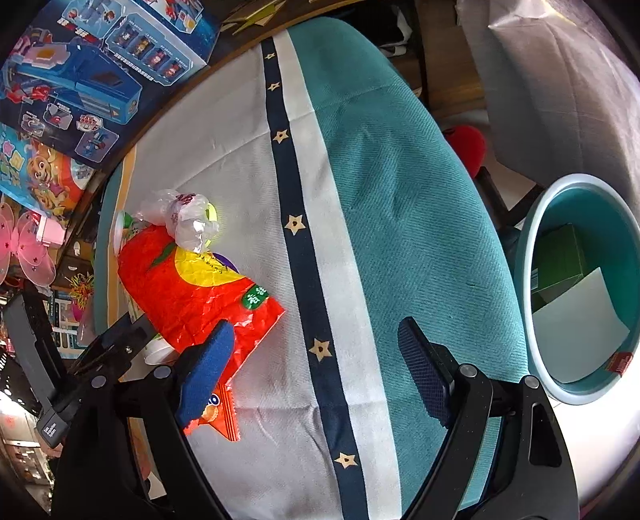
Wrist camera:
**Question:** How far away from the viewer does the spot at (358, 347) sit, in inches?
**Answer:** I'd say 5.8 inches.

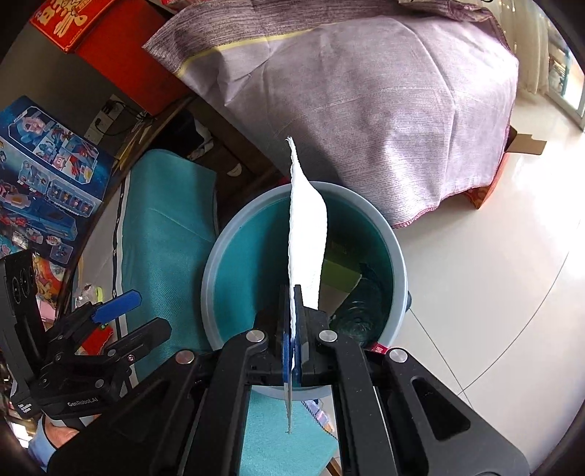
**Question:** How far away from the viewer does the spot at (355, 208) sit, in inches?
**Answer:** I'd say 8.7 inches.

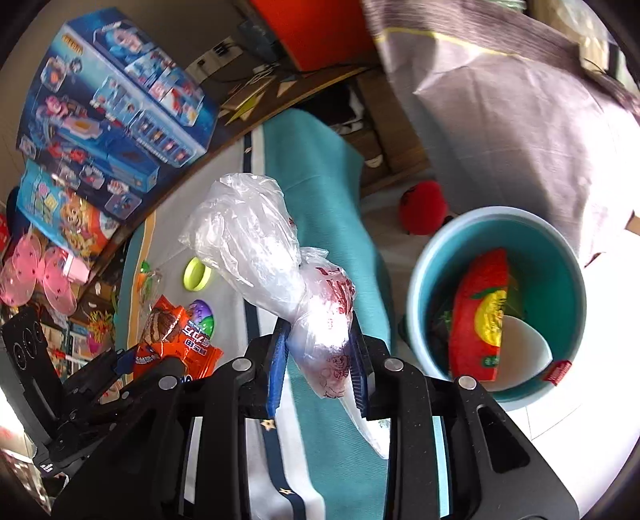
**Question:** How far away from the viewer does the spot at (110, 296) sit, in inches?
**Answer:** I'd say 36.1 inches.

